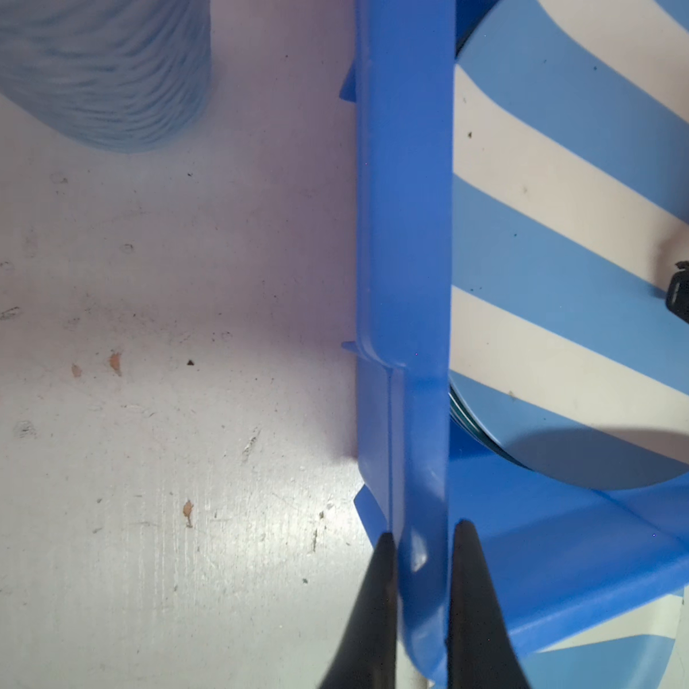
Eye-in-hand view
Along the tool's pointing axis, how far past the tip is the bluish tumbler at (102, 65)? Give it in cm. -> ~4.4 centimeters
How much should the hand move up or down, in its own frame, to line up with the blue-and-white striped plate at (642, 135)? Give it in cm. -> 8.7 centimeters up
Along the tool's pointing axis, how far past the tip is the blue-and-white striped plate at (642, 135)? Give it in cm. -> ~11.3 centimeters
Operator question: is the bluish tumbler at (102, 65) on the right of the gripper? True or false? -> false
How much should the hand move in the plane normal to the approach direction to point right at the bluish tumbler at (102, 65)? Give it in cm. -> 6.6 centimeters left and 10.0 centimeters up
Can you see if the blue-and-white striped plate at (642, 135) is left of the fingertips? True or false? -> false
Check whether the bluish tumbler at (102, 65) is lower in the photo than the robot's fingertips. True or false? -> false
